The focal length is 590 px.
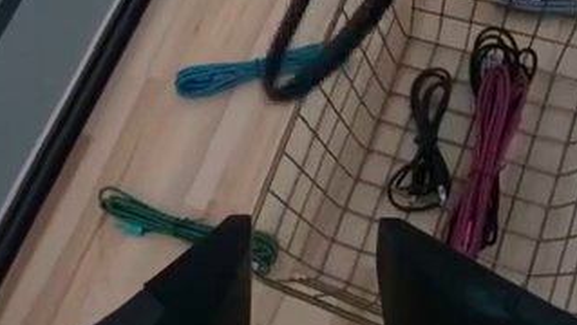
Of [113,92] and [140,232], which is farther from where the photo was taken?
[113,92]

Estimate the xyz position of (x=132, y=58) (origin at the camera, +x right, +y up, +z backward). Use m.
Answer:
(-0.158, 0.106, -0.588)

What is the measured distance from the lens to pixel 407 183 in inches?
19.67

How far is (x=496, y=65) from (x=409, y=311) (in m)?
0.44

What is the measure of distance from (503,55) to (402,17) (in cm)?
10.0

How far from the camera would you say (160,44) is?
1.928 ft

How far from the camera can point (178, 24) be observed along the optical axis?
1.937 ft

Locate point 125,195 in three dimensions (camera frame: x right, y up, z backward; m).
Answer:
(-0.150, -0.030, -0.535)

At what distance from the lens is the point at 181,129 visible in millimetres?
552

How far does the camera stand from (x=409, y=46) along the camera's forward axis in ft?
1.76

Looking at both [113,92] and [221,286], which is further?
[113,92]

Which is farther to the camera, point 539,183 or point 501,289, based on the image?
point 539,183

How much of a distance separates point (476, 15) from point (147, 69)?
0.32 metres

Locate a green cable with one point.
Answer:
(161,219)

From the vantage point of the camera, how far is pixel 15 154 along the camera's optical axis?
61.77 inches

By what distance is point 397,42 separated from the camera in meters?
0.54

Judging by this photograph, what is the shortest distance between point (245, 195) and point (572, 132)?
27.9 centimetres

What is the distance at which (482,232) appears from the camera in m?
0.44
